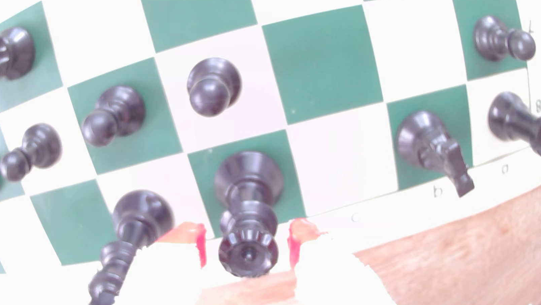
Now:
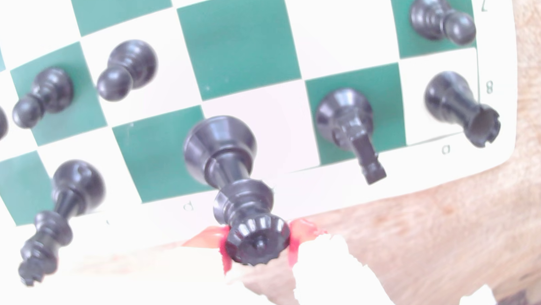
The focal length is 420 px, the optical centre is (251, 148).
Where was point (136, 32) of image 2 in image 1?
[218, 49]
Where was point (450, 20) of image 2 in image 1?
[514, 37]
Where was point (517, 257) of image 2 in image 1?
out of view
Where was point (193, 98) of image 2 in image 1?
[279, 122]
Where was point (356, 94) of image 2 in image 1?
[432, 116]
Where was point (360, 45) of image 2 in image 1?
[434, 68]
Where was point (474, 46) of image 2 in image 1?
[526, 67]
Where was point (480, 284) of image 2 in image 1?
[525, 303]
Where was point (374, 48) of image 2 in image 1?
[445, 70]
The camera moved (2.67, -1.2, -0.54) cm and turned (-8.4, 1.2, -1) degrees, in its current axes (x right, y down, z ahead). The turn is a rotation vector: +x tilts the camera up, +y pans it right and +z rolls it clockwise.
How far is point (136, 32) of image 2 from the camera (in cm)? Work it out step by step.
In image 1: (218, 49)
Lens distortion: too large to triangulate
Depth: about 13.4 cm
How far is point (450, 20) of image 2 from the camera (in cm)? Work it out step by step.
In image 1: (514, 37)
Lens distortion: too large to triangulate
Depth: about 10.9 cm
